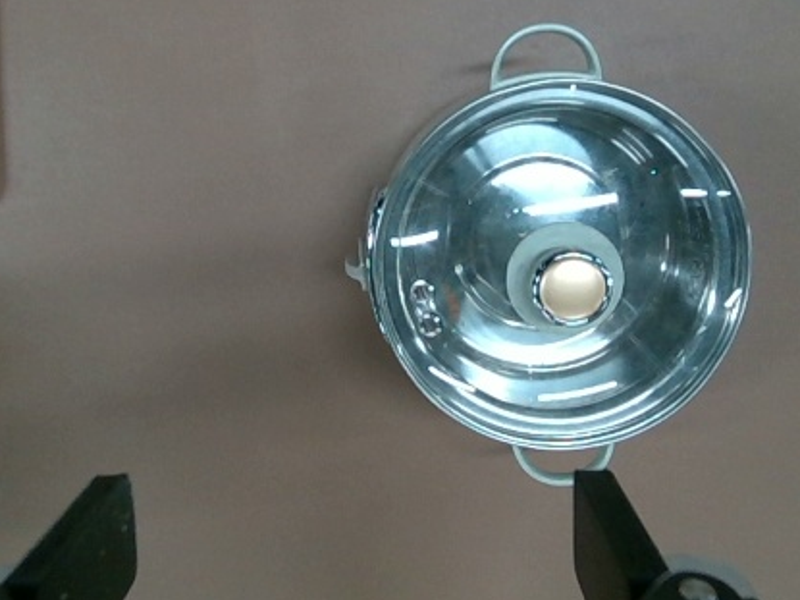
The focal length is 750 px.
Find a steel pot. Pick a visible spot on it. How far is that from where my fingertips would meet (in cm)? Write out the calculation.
Where the fingertips would meet: at (354, 485), depth ~ 16.4 cm
Steel pot: at (550, 267), depth ~ 43.3 cm
Ahead = object depth - fingertip depth = 43.3 - 16.4 = 26.9 cm
Right of the fingertips ~ 9.6 cm
Down from the fingertips ~ -2.9 cm
Distance = sqrt(ahead**2 + right**2 + down**2) = sqrt(26.9**2 + 9.6**2 + (-2.9)**2) = 28.7 cm
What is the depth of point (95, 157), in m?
0.62
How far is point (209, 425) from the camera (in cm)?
64.1
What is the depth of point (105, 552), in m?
0.13
